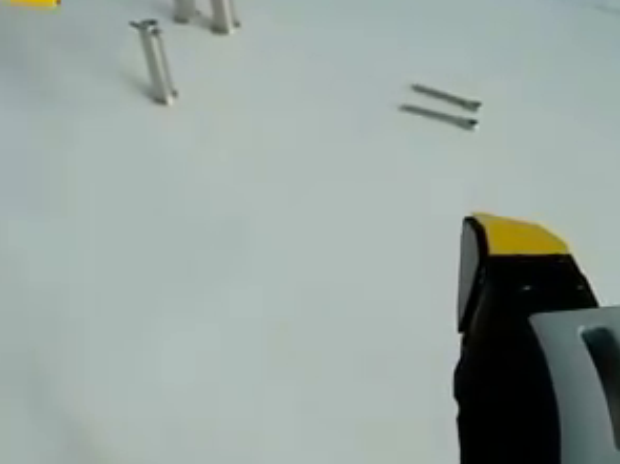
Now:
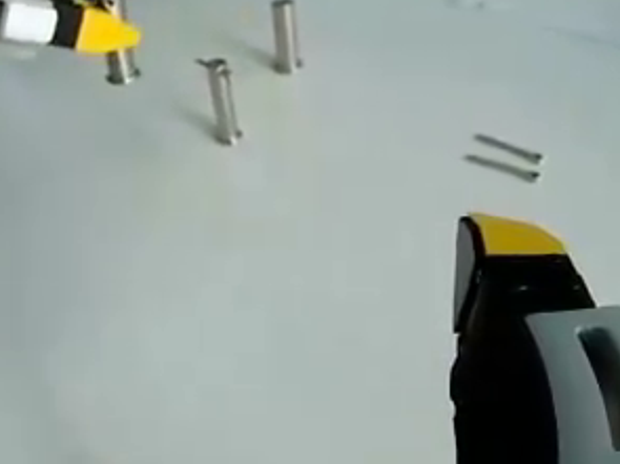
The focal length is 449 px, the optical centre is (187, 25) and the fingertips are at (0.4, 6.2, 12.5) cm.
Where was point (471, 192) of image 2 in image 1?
[410, 143]
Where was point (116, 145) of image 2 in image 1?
[56, 110]
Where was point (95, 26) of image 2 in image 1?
out of view
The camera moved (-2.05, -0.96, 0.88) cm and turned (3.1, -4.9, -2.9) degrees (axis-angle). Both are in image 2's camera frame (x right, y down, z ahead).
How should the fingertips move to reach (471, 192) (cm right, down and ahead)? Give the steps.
In image 1: (410, 143)
Lens distortion: too large to triangulate
Depth by eye: about 21.0 cm
Right of the camera: about 16.6 cm
Down from the camera: about 9.8 cm
From the fingertips = (right, down, depth) - fingertips = (16.6, 9.8, 21.0) - (0.4, 6.2, 12.5) = (16.2, 3.6, 8.5) cm
Between the fingers? no
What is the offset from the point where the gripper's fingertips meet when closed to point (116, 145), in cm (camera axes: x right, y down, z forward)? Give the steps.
In image 1: (56, 110)
Lens distortion: too large to triangulate
Depth by eye: about 32.8 cm
Right of the camera: about -5.3 cm
Down from the camera: about 9.1 cm
From the fingertips = (right, down, depth) - fingertips = (-5.3, 9.1, 32.8) - (0.4, 6.2, 12.5) = (-5.7, 2.9, 20.3) cm
Between the fingers? no
